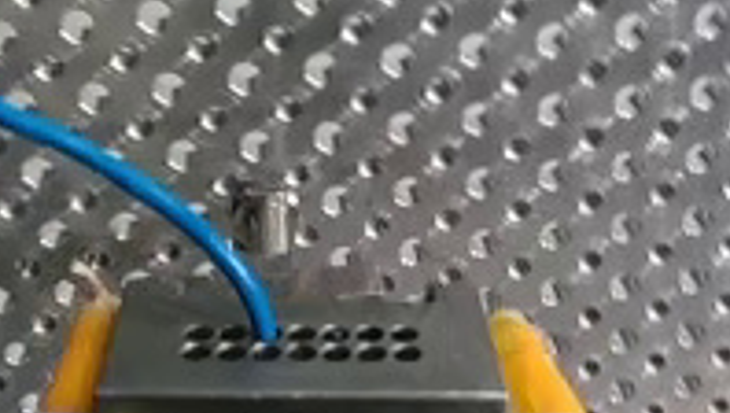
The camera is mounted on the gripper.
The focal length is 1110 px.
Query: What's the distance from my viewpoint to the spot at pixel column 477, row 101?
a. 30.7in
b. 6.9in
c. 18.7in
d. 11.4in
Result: d
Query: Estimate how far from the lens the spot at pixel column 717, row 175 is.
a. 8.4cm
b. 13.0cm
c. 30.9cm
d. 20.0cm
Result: c
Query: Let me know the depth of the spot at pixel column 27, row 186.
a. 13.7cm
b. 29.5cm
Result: b
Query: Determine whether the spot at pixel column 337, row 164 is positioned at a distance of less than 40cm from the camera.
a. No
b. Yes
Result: b
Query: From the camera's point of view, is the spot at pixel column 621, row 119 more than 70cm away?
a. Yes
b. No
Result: b
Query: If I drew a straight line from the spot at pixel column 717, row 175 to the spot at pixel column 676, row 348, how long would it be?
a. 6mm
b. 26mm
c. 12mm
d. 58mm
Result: d
